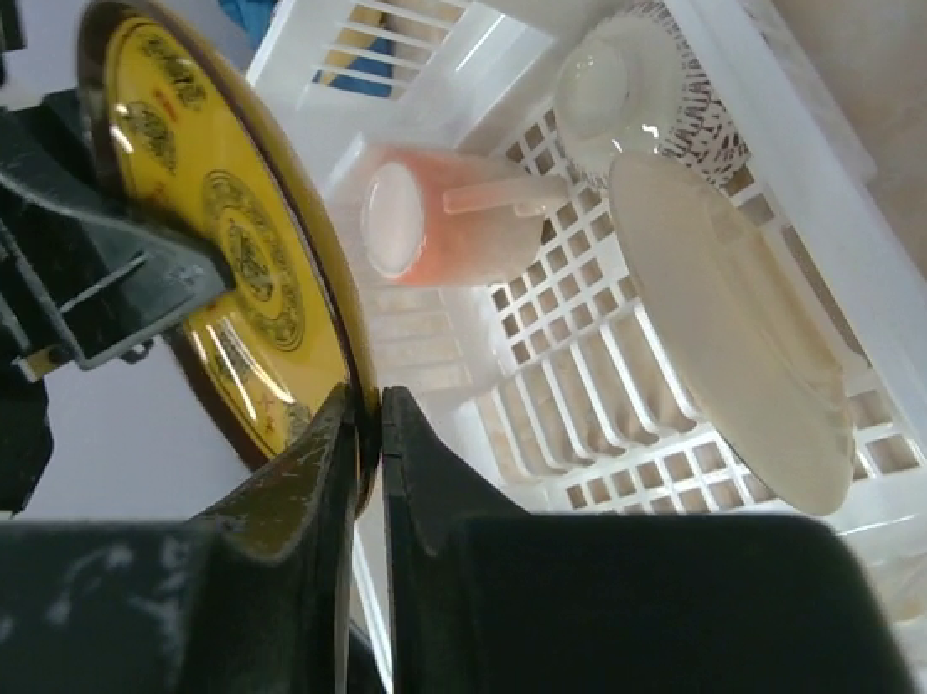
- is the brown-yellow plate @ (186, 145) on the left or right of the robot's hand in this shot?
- Left.
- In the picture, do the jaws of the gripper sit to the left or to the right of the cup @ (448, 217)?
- Left.
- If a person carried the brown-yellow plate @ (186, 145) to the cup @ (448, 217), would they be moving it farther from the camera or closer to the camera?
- Farther.
